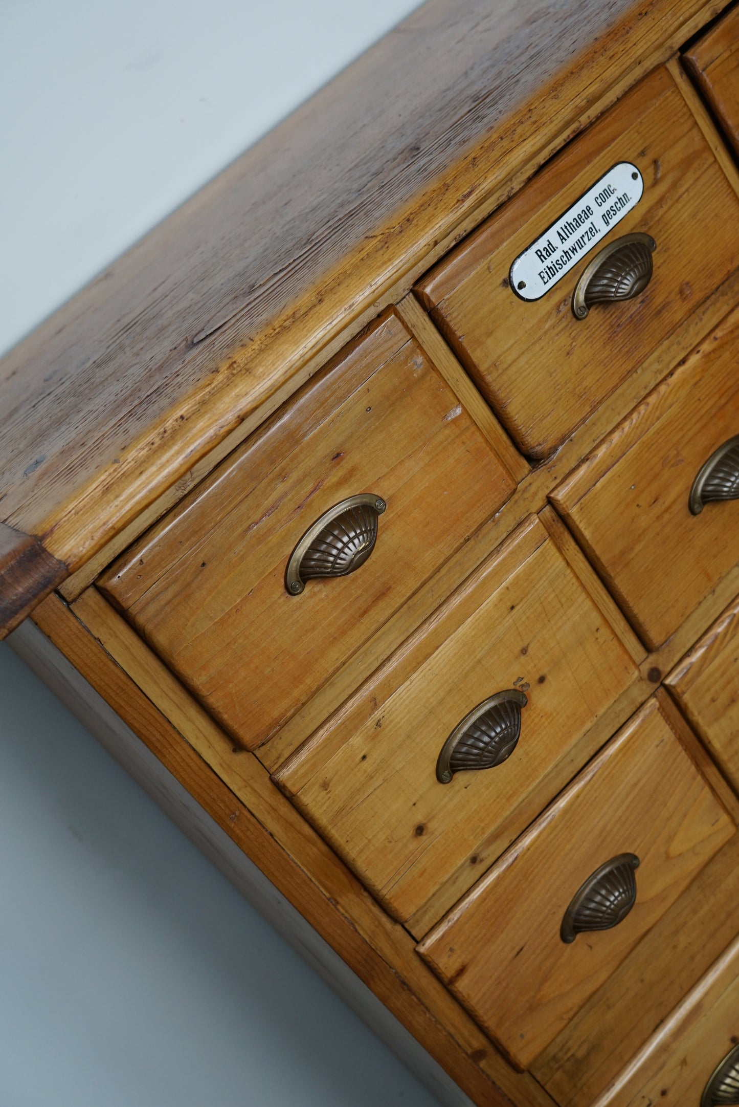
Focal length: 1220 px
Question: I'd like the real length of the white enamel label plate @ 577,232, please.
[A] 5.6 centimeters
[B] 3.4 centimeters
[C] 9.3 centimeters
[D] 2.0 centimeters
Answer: C

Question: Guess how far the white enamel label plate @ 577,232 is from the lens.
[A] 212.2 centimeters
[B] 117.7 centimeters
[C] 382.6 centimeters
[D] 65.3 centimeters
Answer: D

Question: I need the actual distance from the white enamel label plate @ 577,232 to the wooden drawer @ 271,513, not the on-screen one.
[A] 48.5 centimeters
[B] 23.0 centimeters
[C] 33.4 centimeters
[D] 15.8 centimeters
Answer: B

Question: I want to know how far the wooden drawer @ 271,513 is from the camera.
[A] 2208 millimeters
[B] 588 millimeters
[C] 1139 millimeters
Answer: B

